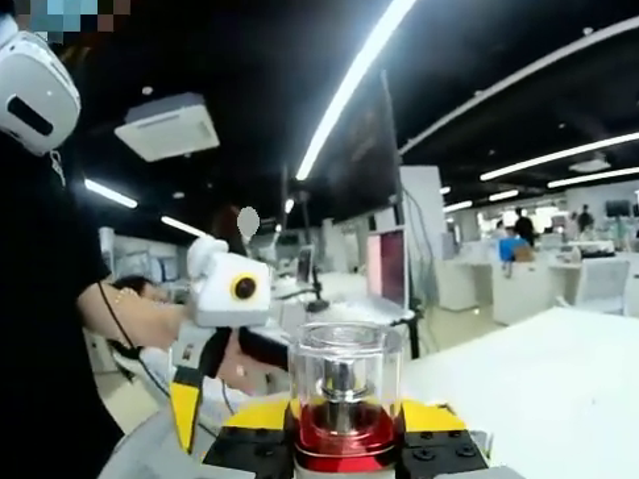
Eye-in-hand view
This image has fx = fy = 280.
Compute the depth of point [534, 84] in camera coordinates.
2051 millimetres
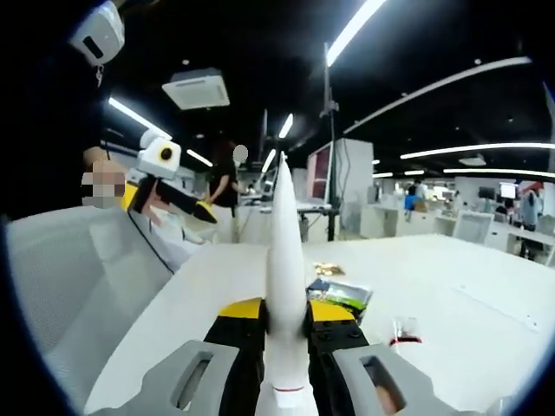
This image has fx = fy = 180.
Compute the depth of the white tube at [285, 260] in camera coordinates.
98 millimetres
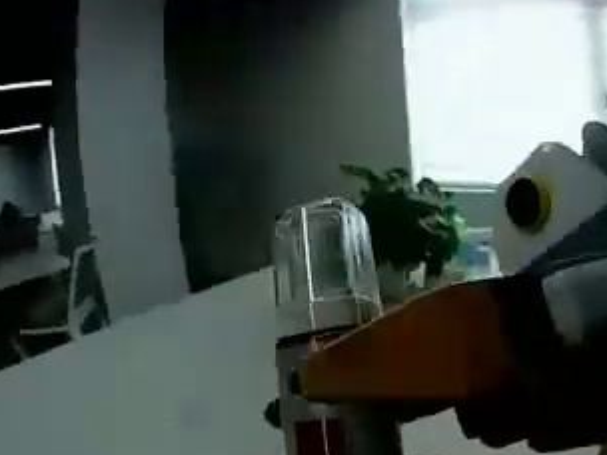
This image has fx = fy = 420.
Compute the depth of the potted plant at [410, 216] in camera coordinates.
1007 millimetres
